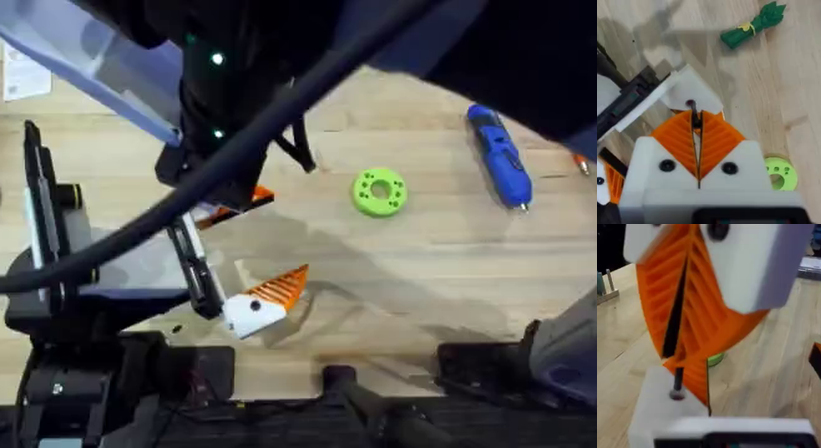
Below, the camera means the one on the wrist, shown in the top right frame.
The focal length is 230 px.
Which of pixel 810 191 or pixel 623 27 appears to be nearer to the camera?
pixel 623 27

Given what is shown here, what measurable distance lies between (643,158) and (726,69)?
0.273 metres

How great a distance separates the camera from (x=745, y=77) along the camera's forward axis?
39.5 centimetres

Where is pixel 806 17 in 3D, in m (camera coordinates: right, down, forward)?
(0.157, -0.153, 0.374)

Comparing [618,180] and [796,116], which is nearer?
[618,180]

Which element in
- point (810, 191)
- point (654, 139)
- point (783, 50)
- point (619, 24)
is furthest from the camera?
point (810, 191)

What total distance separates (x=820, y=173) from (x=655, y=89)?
0.405 m

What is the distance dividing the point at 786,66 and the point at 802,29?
63 mm

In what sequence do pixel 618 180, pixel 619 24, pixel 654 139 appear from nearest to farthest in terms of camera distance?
pixel 654 139 < pixel 618 180 < pixel 619 24

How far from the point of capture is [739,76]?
1.291 feet

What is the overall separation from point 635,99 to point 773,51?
273mm

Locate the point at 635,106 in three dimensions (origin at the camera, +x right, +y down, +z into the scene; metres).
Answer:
(-0.065, -0.005, 0.195)

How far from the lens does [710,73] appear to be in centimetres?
38.8

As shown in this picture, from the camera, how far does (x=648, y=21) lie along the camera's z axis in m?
0.355

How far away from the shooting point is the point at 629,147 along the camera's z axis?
1.370 feet

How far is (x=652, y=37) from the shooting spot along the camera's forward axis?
14.28 inches

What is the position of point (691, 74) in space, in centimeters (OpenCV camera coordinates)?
(-1.6, -3.4, 20.3)

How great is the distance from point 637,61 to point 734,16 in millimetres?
175

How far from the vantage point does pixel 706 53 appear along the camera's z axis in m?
0.377

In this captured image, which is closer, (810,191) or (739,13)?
(739,13)

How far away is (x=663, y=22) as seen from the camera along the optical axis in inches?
14.06

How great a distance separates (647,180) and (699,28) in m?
0.294

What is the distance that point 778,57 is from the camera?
0.389 meters
